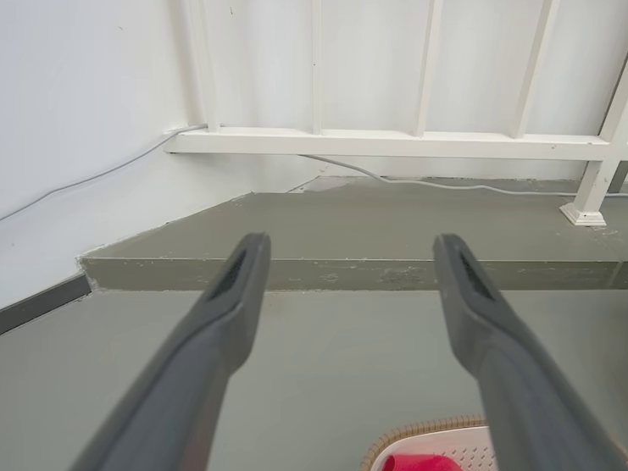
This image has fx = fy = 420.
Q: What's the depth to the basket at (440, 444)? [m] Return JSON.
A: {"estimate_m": 0.44}
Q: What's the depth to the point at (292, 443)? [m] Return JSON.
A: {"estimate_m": 0.56}
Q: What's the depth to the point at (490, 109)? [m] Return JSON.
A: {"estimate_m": 0.98}
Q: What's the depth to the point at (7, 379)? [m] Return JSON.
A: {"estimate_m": 0.64}
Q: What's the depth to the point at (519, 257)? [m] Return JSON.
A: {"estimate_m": 0.76}
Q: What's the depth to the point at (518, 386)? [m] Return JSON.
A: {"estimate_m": 0.07}
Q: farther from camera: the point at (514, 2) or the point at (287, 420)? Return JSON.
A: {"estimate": "point at (514, 2)"}
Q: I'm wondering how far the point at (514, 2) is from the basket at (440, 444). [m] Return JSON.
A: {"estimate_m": 0.88}
